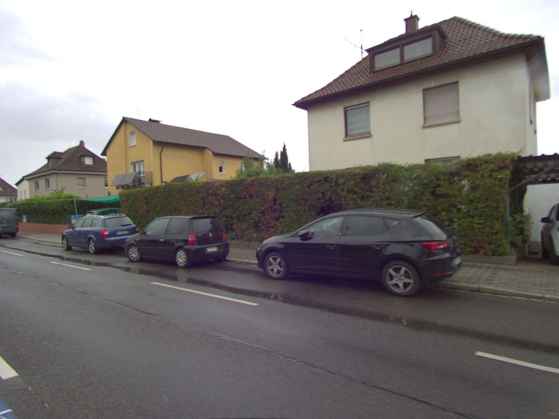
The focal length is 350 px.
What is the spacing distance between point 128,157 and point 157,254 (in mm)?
23885

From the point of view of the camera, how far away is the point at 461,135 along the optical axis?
13962mm

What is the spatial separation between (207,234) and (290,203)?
10.5 feet

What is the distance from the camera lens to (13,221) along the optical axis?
22158 millimetres

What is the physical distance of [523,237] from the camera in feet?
27.1

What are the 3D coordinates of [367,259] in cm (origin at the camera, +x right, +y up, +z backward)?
(153, -87, -628)

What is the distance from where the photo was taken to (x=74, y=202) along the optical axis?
2293 cm

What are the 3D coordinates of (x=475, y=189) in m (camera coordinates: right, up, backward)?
(4.57, 0.46, -8.57)

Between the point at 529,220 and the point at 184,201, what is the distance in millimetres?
11593

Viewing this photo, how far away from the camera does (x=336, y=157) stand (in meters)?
17.1

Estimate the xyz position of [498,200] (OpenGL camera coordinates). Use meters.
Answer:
(4.78, 0.19, -8.05)

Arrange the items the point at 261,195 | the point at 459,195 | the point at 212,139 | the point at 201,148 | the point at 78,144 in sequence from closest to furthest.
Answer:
the point at 459,195 → the point at 261,195 → the point at 201,148 → the point at 212,139 → the point at 78,144

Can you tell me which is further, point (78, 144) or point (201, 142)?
point (78, 144)

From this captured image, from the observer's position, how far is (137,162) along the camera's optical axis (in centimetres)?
2984

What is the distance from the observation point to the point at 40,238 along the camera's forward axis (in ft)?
70.0

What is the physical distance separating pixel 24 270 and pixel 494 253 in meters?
12.1

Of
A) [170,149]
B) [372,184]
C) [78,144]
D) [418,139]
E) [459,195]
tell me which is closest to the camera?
[459,195]

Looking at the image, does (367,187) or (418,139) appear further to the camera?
(418,139)

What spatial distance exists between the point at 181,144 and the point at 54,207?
10.8m

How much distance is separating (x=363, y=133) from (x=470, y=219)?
28.5 ft

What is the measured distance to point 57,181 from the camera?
38740 mm

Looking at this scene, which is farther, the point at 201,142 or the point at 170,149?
the point at 201,142

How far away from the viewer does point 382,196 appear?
9758 millimetres
